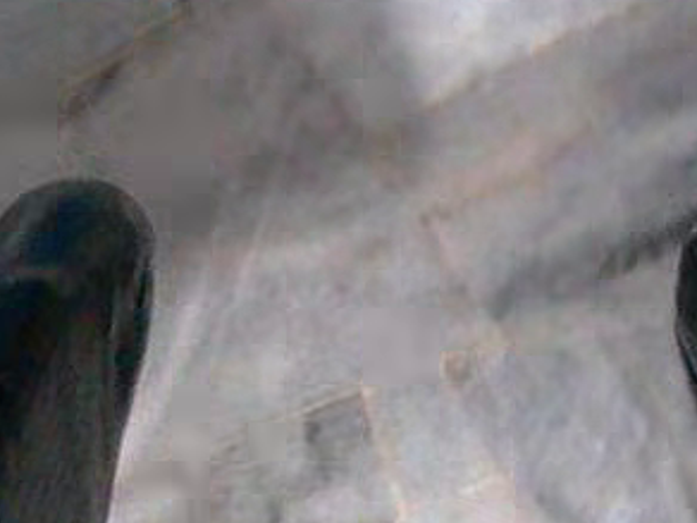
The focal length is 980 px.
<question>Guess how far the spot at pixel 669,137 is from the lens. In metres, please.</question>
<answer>Around 0.633 m.</answer>
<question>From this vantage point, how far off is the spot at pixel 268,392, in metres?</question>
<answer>Around 0.713 m.</answer>
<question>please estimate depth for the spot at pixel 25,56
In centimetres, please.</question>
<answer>Around 76.7 cm.</answer>
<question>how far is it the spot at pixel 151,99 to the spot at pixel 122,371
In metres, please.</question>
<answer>Around 0.661 m.</answer>
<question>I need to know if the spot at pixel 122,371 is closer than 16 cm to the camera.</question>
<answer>Yes.</answer>
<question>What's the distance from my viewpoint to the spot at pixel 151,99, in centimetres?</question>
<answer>Around 72.9 cm.</answer>
